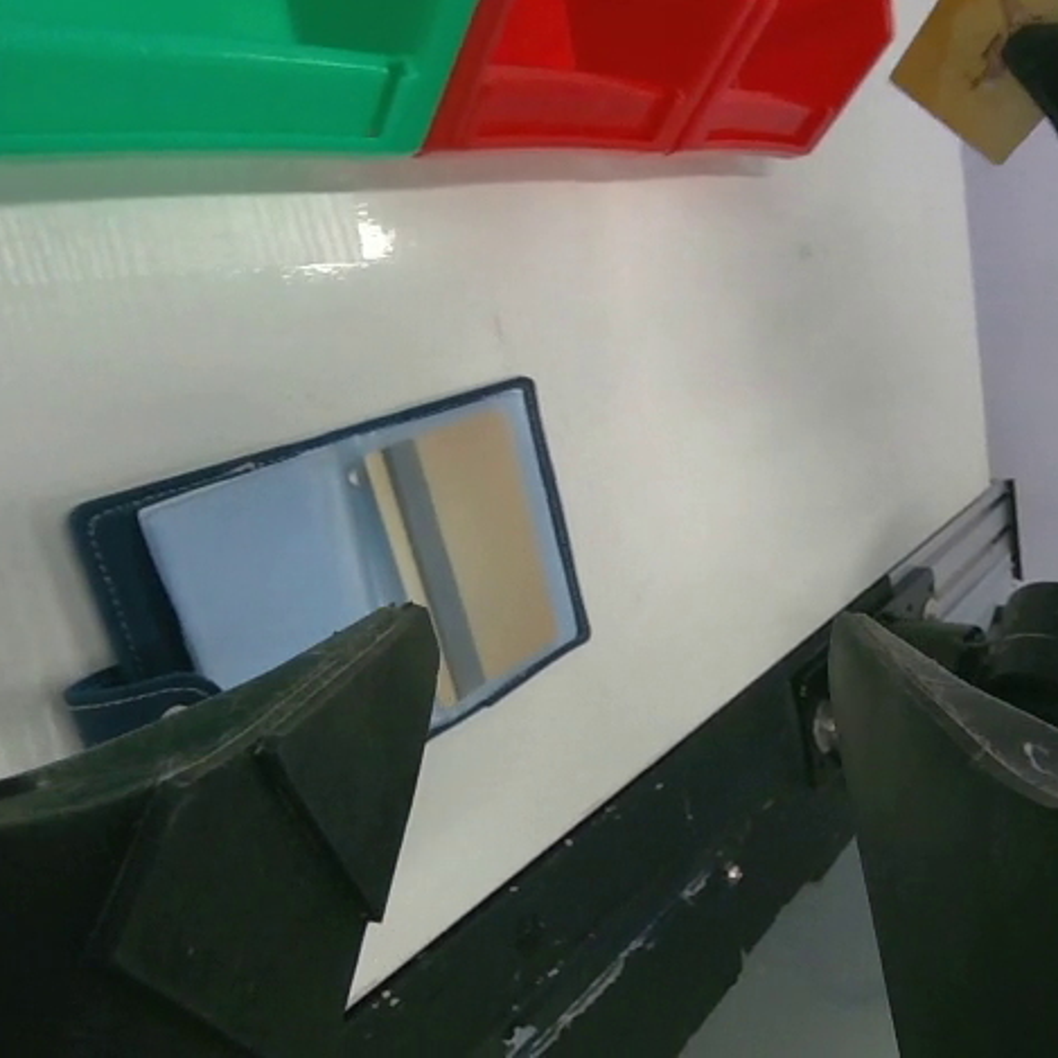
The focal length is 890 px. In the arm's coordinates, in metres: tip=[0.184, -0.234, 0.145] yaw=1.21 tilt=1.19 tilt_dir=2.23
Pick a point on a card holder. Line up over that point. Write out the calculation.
Card holder: pixel (228, 567)
Spot straight below the gripper: (247, 589)
Error right in the image ~ -0.005 m
Error up in the image ~ 0.005 m
Image right, in the arm's axes = (cos(yaw), sin(yaw)) = (cos(1.21), sin(1.21)) = (0.353, 0.936)
Image up, in the arm's axes = (-sin(yaw), cos(yaw)) = (-0.936, 0.353)
Move = error right * image right + error up * image up = -0.005 * (0.353, 0.936) + 0.005 * (-0.936, 0.353) = (-0.006, -0.003) m
New position = tip + move = (0.184, -0.234) + (-0.006, -0.003) = (0.178, -0.237) m
Distance to move = sqrt((-0.006)**2 + (-0.003)**2) = 0.007 m
Already lined up (within 0.02 m)? 0.007 < 0.02, so yes
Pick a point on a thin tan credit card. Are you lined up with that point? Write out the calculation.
Thin tan credit card: pixel (950, 71)
Spot straight below the gripper: (247, 589)
Error right in the image ~ 0.186 m
Error up in the image ~ 0.178 m
Image right, in the arm's axes = (cos(yaw), sin(yaw)) = (cos(1.21), sin(1.21)) = (0.353, 0.936)
Image up, in the arm's axes = (-sin(yaw), cos(yaw)) = (-0.936, 0.353)
Move = error right * image right + error up * image up = 0.186 * (0.353, 0.936) + 0.178 * (-0.936, 0.353) = (-0.101, 0.237) m
New position = tip + move = (0.184, -0.234) + (-0.101, 0.237) = (0.083, 0.003) m
Distance to move = sqrt((-0.101)**2 + 0.237**2) = 0.258 m
Lined up (within 0.02 m)? 0.258 >= 0.02, so no
